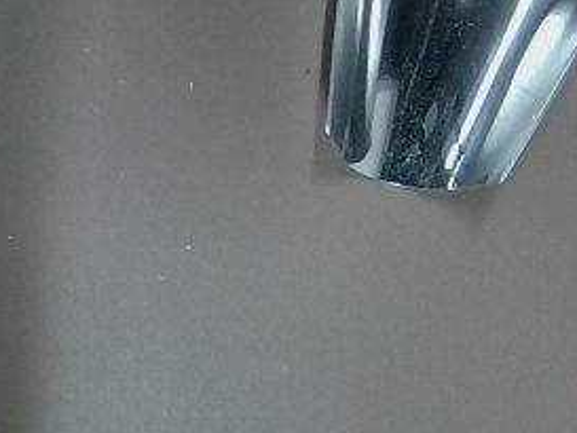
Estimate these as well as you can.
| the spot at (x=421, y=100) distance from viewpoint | 0.37 metres |
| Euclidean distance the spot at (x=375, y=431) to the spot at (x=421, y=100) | 0.13 metres |
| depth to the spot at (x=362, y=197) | 0.39 metres |
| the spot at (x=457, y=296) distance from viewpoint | 0.40 metres |
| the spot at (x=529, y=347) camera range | 0.41 metres |
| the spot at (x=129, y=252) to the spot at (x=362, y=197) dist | 0.09 metres |
